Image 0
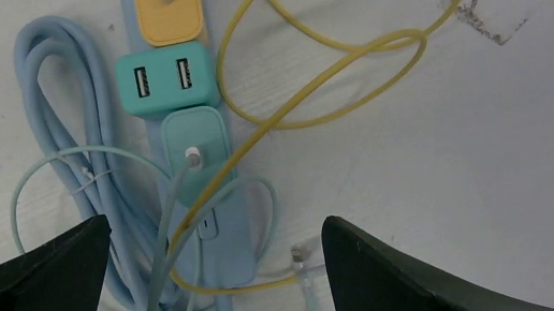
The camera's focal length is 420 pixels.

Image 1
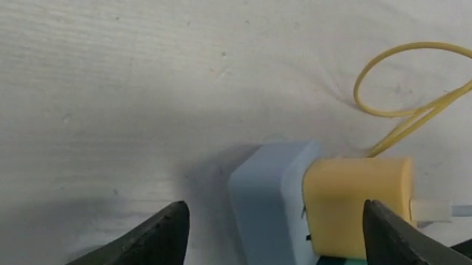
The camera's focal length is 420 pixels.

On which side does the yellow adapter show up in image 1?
right
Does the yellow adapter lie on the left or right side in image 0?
left
